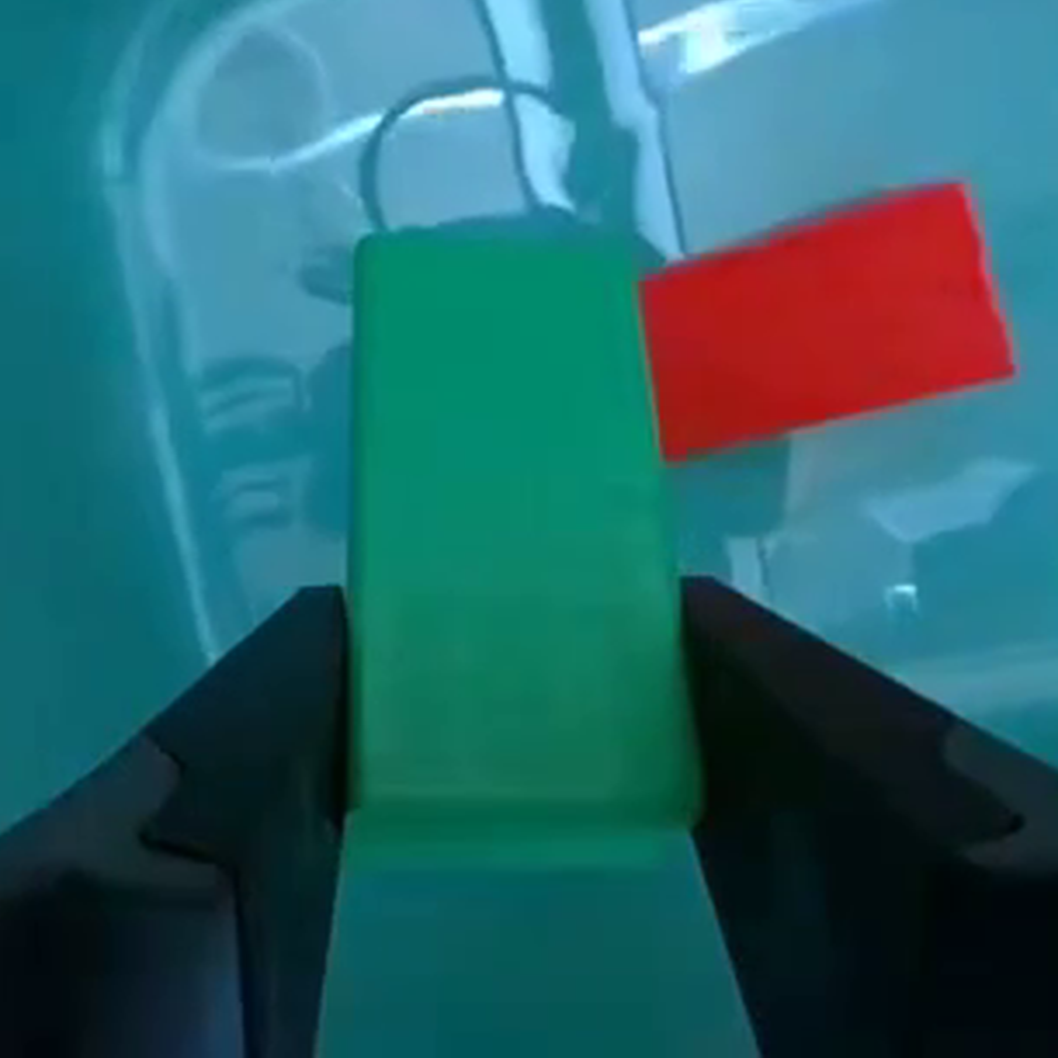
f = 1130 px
I need the green block @ [525, 757] at the red block @ [823, 324]. Do I move it left or right in the picture?
a) right
b) left
Answer: a
Pick farther or closer: relative to the camera, which way must the red block @ [823, 324] move to reach the green block @ [525, 757]?
a) closer
b) farther
Answer: a
With the gripper fingers opening to 0.07 metres, is the green block @ [525, 757] too wide to fit between them?
a) No
b) Yes
Answer: a
In this photo, would you say the green block @ [525, 757] is down or up from the red block @ [823, 324]?
a) up
b) down
Answer: b
